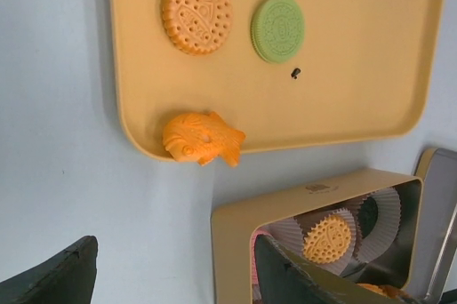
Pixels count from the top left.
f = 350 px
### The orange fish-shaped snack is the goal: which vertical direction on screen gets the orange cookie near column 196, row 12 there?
down

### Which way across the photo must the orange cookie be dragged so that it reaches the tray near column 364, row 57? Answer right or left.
right

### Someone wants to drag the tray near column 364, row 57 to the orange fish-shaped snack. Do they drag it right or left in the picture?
left

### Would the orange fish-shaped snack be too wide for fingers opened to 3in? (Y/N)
N

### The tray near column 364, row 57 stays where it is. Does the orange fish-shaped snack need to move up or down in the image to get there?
up

